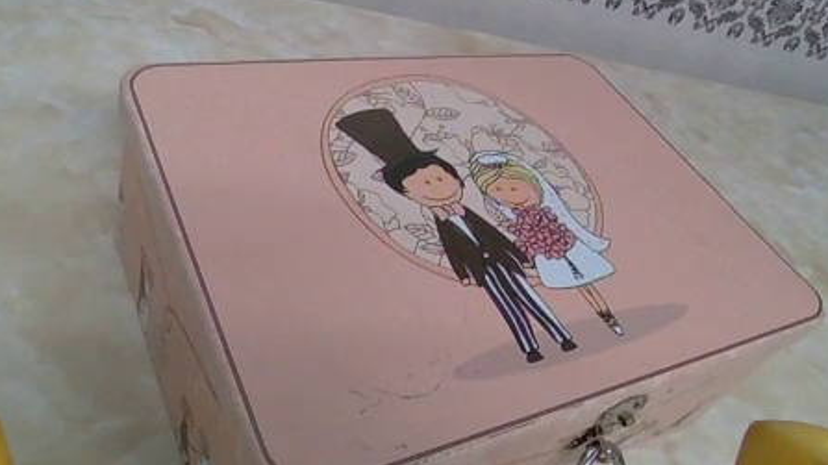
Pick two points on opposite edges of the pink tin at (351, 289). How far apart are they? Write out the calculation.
Real size ≈ 25.1 cm
Opposite edges: (149, 350), (708, 182)
Size in the image = √((708 - 149)² + (350 - 182)²) = 584 px
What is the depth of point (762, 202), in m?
0.501
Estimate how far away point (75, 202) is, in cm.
33.2
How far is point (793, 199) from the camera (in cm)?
51.8
